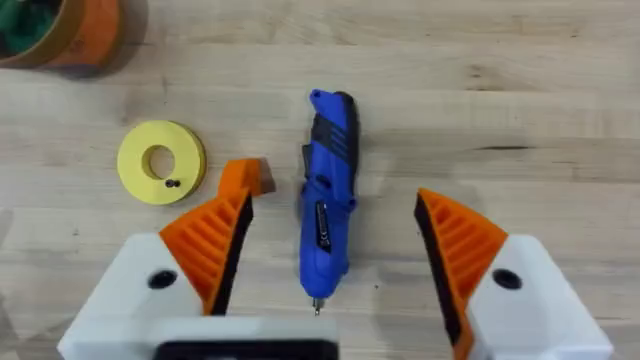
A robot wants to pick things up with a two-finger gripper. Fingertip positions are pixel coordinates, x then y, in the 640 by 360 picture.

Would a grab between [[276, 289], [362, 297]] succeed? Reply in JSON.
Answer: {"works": false, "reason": "slips"}

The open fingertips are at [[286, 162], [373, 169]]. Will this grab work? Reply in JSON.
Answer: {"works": true}

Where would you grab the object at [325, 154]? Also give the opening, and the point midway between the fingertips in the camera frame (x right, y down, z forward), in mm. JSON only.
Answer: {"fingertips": [[292, 191], [367, 192]], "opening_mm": 77, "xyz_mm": [6, 18, 374]}

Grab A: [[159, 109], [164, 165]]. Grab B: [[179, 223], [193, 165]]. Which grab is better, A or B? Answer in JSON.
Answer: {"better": "A", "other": "finger_hits_object"}

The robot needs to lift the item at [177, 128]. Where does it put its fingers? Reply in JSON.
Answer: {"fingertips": [[164, 111], [164, 159]]}

